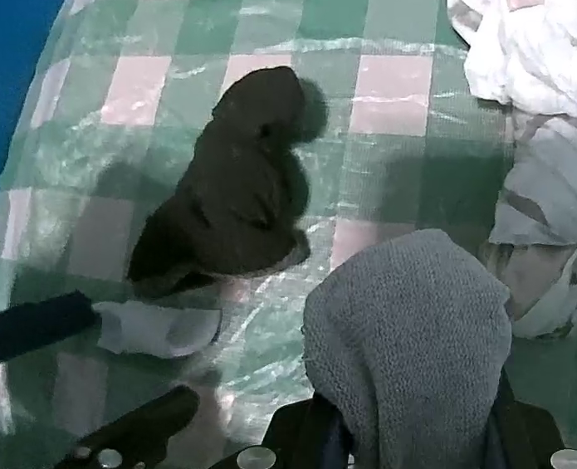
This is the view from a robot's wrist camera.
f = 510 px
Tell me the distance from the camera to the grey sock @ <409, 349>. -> Estimated at 95 mm.
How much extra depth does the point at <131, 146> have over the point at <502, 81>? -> The gap is 65 mm.
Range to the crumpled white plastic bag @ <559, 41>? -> The camera is 131 mm from the crumpled white plastic bag @ <559, 41>.
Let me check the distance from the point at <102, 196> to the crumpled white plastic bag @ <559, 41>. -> Best guess: 190 mm.
